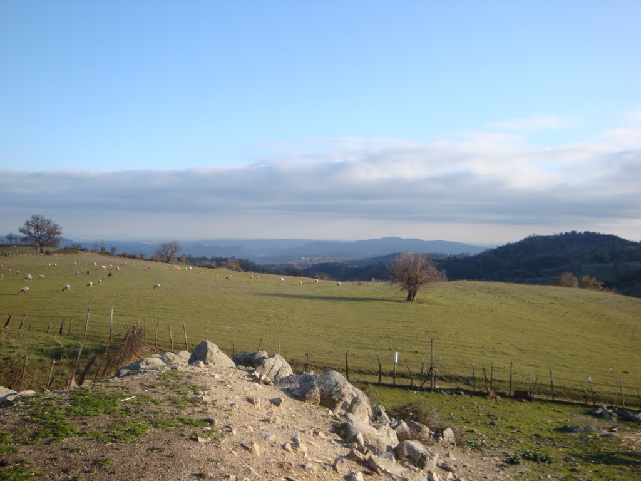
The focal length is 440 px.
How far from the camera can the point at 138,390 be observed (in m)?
13.4

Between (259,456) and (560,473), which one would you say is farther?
(560,473)

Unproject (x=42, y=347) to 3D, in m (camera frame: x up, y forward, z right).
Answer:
(-7.05, 28.78, -18.34)

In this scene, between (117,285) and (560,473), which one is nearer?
(560,473)

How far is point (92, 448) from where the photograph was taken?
9.27 m

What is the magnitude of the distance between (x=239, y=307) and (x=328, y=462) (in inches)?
1735

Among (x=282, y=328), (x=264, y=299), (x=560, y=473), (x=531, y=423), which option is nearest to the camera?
(x=560, y=473)

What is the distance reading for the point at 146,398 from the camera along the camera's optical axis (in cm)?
1250

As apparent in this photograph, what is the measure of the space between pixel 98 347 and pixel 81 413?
72.5 feet

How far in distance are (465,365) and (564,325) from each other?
29657 millimetres

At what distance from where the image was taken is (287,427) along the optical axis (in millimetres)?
12492

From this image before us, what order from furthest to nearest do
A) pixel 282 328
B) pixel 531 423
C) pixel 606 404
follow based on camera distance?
pixel 282 328
pixel 606 404
pixel 531 423

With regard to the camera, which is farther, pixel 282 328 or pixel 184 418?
pixel 282 328

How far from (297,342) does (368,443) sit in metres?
24.9

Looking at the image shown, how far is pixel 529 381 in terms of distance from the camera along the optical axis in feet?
94.3

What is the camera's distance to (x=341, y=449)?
12.1m

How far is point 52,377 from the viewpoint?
2394cm

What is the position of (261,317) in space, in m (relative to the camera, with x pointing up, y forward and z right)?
(-8.51, 48.34, -6.56)

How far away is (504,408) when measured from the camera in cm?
2591

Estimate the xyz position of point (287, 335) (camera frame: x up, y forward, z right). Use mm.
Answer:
(-8783, 40344, -3044)

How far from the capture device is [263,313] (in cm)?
5069

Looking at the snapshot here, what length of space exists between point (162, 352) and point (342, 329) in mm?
19458

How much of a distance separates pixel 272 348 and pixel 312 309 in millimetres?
21396
